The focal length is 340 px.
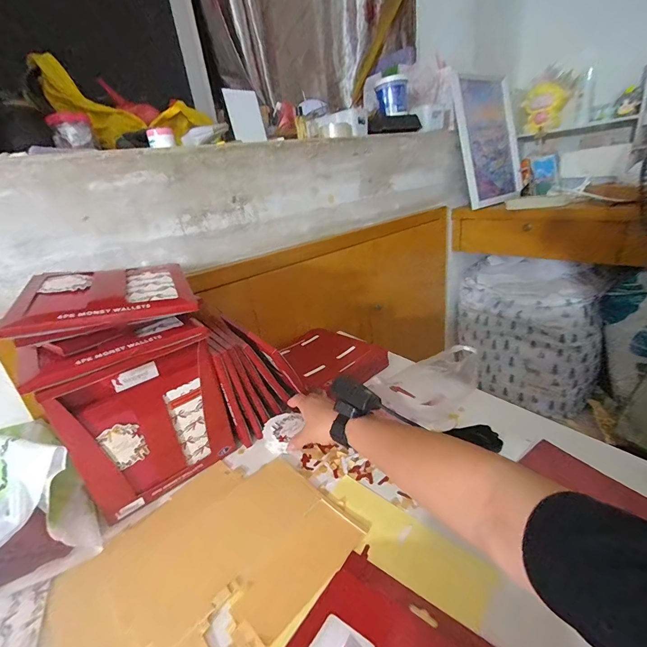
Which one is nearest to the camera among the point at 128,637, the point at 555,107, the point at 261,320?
the point at 128,637

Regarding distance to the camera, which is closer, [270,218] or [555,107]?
[270,218]

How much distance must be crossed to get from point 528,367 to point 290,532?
1.212 metres

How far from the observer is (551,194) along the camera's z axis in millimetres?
1086

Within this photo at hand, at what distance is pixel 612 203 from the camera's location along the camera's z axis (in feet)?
3.267

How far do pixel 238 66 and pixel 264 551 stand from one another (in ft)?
4.832

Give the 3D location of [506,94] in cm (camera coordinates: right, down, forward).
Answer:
(72.1, -90.2, 132.9)

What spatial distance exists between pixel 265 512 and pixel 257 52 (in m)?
1.455

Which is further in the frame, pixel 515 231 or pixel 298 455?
pixel 515 231

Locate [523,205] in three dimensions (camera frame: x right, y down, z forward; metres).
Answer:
(0.672, -0.396, 1.133)

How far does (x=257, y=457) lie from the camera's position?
22.56 inches

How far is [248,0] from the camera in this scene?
1.145 m

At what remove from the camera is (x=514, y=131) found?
1353mm

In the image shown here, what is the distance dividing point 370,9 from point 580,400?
180.3cm

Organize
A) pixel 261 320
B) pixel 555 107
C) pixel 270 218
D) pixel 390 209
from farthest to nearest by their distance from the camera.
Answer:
1. pixel 555 107
2. pixel 390 209
3. pixel 261 320
4. pixel 270 218

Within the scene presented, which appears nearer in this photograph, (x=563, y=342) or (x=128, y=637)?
(x=128, y=637)

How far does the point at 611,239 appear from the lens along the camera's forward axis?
1.038 meters

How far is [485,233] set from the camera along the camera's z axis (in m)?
1.267

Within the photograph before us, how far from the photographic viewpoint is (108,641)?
35.6 centimetres

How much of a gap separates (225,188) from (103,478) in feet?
1.931

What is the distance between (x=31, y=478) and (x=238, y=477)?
26.6 cm

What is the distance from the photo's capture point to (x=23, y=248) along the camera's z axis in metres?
0.561

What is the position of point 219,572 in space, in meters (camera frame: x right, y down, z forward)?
(-0.128, 0.305, 0.413)
